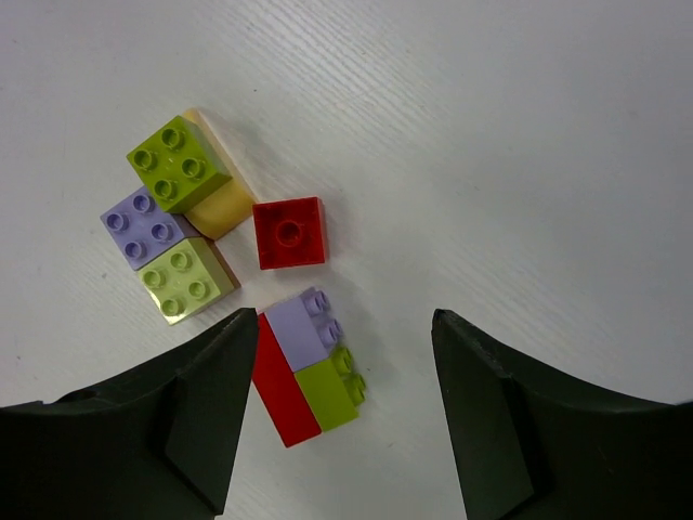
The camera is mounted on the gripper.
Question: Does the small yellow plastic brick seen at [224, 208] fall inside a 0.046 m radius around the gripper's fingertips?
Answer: no

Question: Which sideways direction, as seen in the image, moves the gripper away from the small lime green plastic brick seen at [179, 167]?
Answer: right

